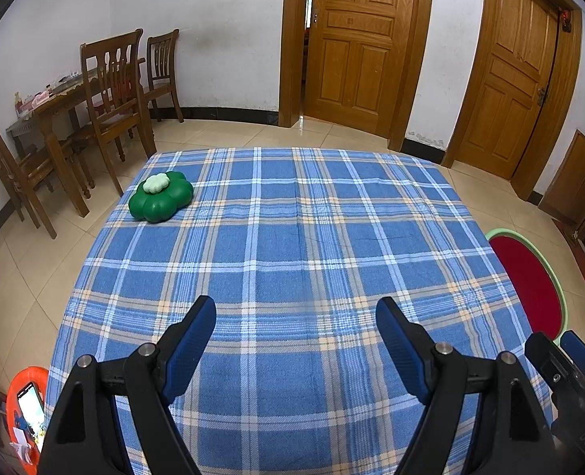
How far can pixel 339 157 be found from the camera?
41.1 cm

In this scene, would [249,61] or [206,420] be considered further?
[249,61]

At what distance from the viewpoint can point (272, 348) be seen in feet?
0.627

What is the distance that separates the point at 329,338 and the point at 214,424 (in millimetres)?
123

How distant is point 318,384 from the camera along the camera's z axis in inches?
6.70

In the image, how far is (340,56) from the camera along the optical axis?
152.4 cm

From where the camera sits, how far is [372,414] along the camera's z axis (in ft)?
0.492

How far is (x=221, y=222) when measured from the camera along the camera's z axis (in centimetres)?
29.0

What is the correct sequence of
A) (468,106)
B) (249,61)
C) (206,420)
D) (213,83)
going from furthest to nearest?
(213,83), (249,61), (468,106), (206,420)

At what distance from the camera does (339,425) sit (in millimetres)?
145

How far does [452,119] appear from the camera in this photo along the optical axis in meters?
1.328

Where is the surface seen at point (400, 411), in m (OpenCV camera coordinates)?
(0.088, 0.143, 0.149)

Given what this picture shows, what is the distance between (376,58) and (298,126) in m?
0.863

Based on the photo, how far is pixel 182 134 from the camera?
5.842 feet

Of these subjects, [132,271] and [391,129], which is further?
[391,129]

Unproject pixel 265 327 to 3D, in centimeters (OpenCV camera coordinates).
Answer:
(-2.4, 7.9, 20.4)

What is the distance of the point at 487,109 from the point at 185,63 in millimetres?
2563

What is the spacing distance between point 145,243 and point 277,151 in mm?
267

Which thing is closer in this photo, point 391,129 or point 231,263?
point 231,263

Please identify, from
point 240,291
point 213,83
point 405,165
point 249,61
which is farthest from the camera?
point 213,83

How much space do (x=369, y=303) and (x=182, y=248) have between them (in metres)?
0.209

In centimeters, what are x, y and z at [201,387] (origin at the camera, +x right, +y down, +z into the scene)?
(-7.4, 12.2, 16.2)

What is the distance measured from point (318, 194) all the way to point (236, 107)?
190.1cm
